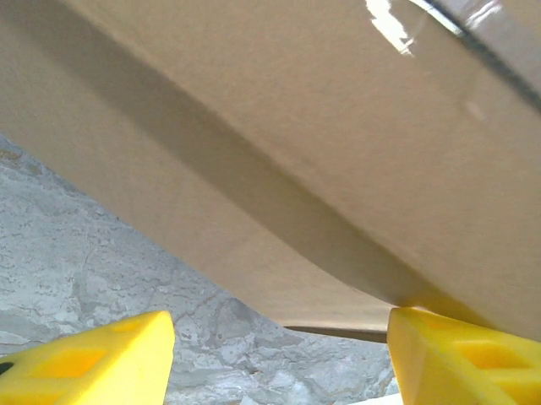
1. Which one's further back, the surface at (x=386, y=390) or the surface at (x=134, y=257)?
The surface at (x=386, y=390).
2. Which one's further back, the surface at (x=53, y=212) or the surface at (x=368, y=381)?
The surface at (x=368, y=381).
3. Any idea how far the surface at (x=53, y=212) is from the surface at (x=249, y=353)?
6.4 inches.
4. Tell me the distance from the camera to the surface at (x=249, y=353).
9.2 inches.
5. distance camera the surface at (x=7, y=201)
8.2 inches.
